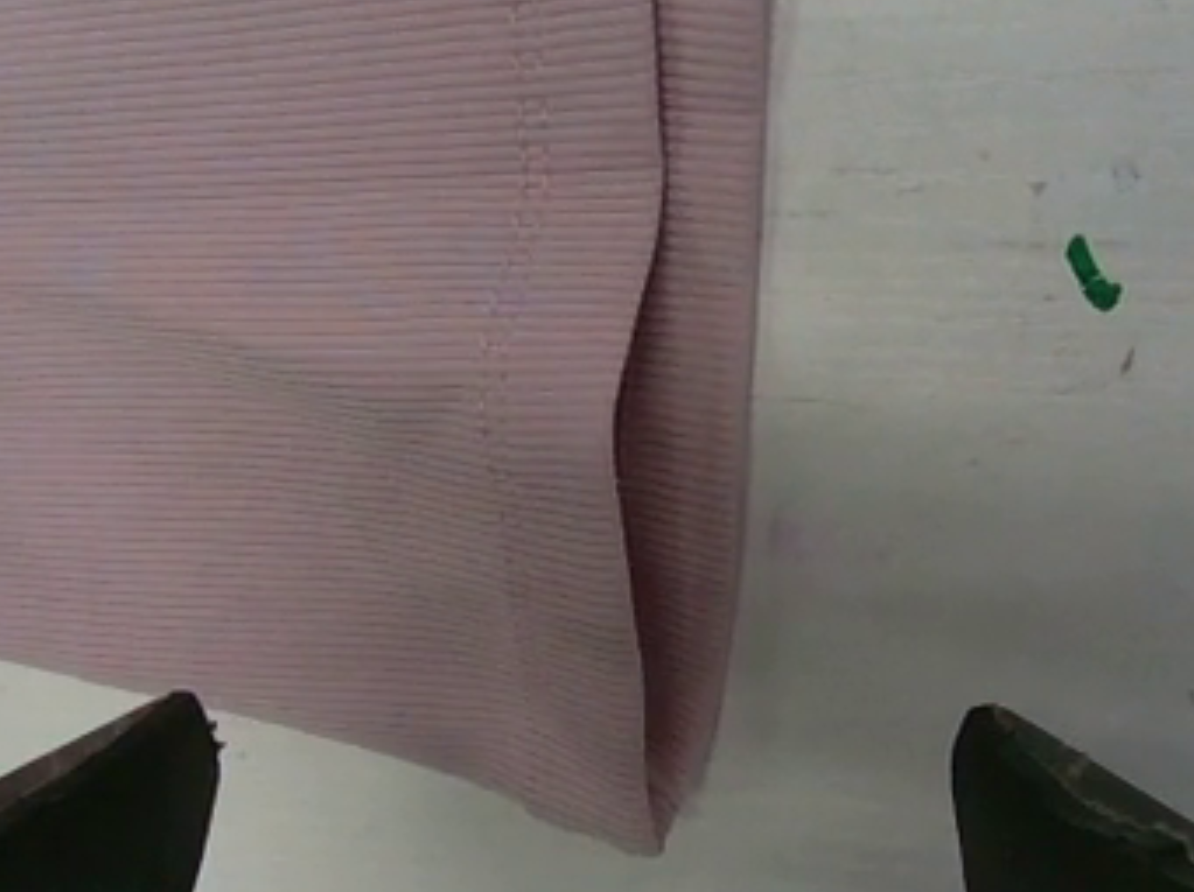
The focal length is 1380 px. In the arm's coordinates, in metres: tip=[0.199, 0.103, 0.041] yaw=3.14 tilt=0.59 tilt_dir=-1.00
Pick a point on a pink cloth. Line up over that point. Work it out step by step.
Pink cloth: at (141, 197)
Spot straight below the gripper: (669, 632)
Gap right in the image ≈ -0.072 m
Gap up in the image ≈ 0.051 m
Image right, in the arm's axes = (cos(yaw), sin(yaw)) = (cos(3.14), sin(3.14)) = (-1.000, 0.002)
Image up, in the arm's axes = (-sin(yaw), cos(yaw)) = (-0.002, -1.000)
Move = gap right × image right + gap up × image up = -0.072 × (-1.000, 0.002) + 0.051 × (-0.002, -1.000) = (0.072, -0.051) m
Goal = tip + move = (0.199, 0.103) + (0.072, -0.051) = (0.271, 0.052) m
Distance to move = √(0.072² + (-0.051)²) = 0.088 m
Lined up before the move (within 0.02 m)? 0.088 ≥ 0.02, so no
